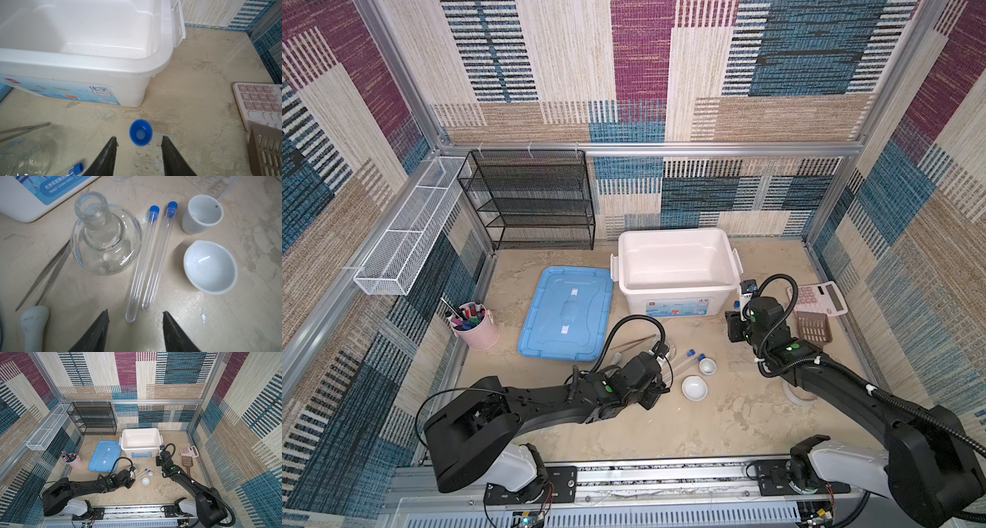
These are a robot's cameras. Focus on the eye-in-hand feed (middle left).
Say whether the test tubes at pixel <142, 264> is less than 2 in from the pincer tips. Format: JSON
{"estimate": false}
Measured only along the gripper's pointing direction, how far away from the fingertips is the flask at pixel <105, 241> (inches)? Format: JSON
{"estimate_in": 1.1}
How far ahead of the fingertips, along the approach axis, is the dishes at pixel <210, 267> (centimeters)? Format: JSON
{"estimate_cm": 5.5}
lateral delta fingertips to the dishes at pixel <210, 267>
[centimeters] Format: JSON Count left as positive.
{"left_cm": -10.5}
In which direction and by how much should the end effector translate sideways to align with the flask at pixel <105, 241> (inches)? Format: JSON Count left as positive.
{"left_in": 1.0}
